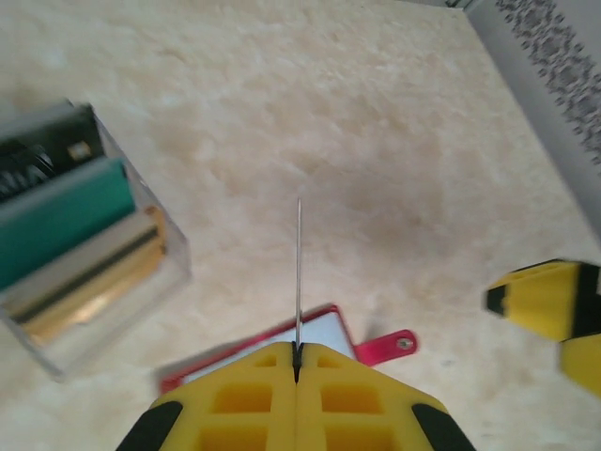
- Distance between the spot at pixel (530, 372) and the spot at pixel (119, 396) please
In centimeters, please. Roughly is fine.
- roughly 43 centimeters
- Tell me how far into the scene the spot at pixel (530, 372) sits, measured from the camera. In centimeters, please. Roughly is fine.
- roughly 42 centimeters
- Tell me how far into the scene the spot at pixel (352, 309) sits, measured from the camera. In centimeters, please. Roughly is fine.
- roughly 34 centimeters
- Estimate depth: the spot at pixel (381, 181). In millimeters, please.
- roughly 417 millimeters
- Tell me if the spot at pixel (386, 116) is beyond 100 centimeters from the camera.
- no
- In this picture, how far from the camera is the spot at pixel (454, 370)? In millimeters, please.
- roughly 367 millimeters
